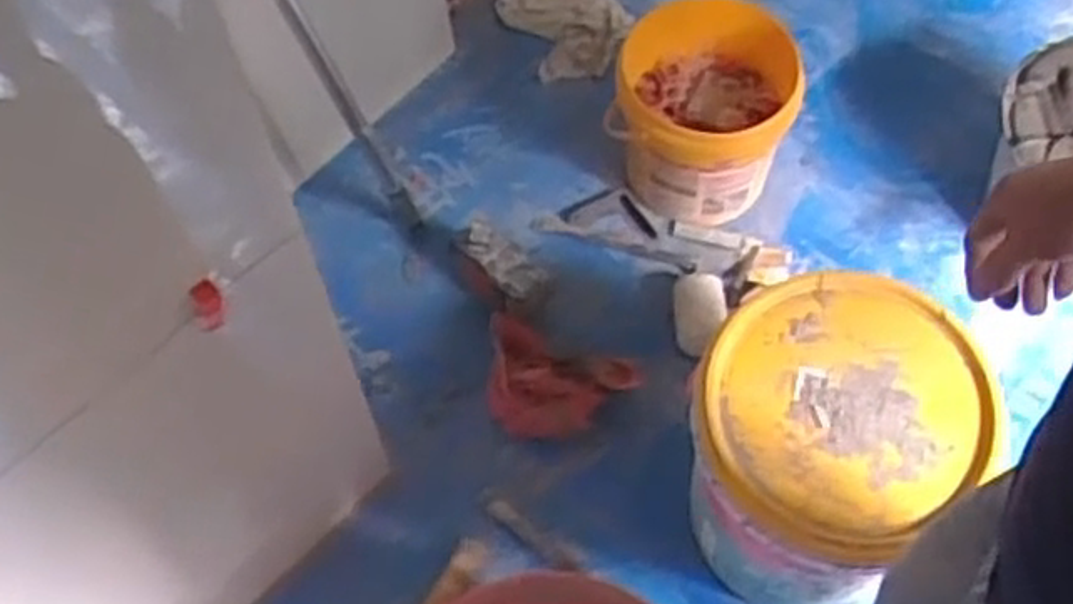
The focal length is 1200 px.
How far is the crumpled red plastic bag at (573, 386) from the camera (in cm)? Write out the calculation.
Edge pixels: (488, 378), (639, 379)
Real size ≈ 19.1 cm
Size in pixels = √((639 − 488)² + (379 − 378)²) = 151 px
Depth = focal length × real size ÷ size in pixels = 1200 × 19.1 ÷ 151 = 151.8 cm
